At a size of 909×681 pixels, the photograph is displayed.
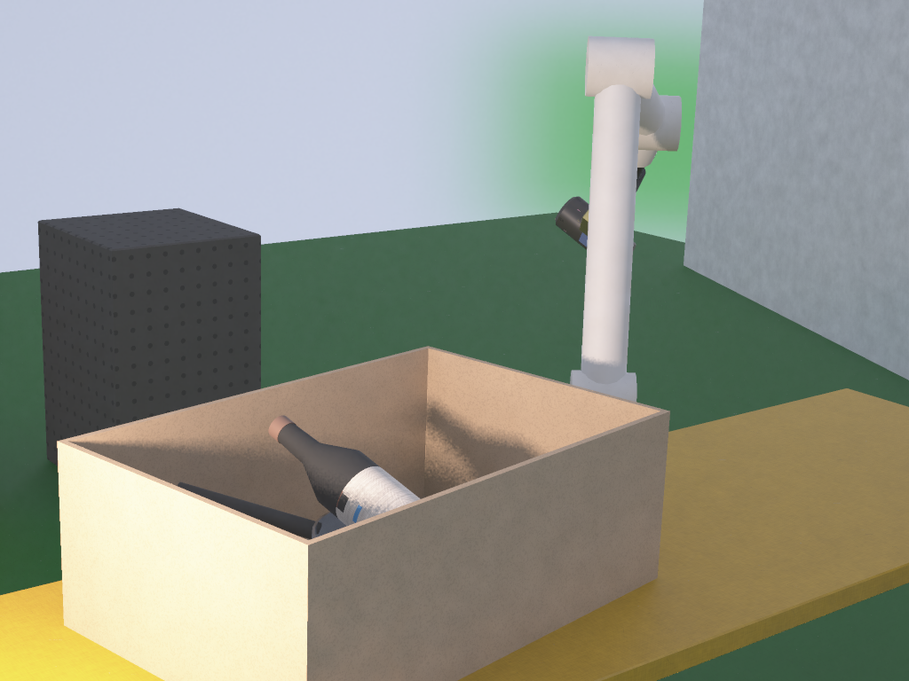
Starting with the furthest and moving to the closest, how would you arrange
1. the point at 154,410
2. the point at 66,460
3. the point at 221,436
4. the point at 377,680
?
1. the point at 154,410
2. the point at 221,436
3. the point at 66,460
4. the point at 377,680

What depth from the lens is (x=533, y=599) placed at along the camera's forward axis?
65.02 inches

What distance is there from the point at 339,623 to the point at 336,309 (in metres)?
4.346

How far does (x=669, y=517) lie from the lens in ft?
6.728

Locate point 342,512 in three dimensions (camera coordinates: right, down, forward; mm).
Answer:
(-127, 194, 1659)

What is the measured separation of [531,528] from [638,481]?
8.14 inches

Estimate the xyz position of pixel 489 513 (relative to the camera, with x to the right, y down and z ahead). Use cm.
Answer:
(3.7, 18.3, 155.7)

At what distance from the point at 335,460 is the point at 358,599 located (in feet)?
0.923

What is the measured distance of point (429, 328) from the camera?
5.496 m

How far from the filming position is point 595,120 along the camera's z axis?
2.067 meters

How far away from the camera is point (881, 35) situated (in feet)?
16.817

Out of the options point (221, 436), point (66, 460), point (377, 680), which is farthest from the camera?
point (221, 436)

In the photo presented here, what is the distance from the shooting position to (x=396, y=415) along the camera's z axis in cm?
201.2

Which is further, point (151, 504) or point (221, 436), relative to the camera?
point (221, 436)

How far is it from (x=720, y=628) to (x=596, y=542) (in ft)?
0.572

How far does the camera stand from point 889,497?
2160 mm

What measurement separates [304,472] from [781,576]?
2.045ft

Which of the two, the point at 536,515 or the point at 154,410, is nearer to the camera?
the point at 536,515

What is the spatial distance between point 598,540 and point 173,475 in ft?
1.660

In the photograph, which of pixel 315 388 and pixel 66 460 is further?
pixel 315 388

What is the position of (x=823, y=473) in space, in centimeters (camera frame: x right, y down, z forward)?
(56.3, 20.4, 224.7)

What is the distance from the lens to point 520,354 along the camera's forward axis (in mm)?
5191

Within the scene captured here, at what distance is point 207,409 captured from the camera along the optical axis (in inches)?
68.99
